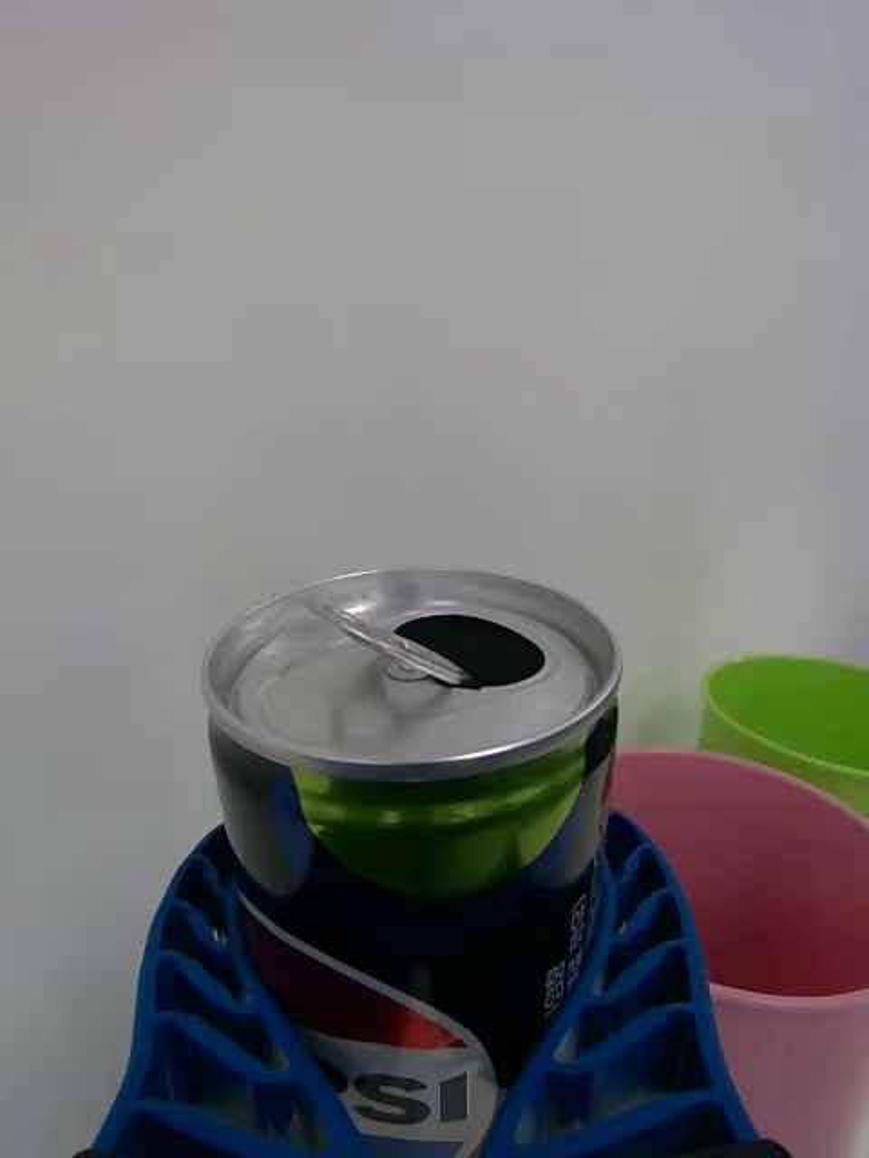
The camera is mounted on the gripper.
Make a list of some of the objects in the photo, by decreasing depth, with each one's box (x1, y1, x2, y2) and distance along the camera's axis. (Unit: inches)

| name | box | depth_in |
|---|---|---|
| green plastic cup | [701, 655, 869, 818] | 20.4 |
| pink plastic cup | [612, 751, 869, 1158] | 14.4 |

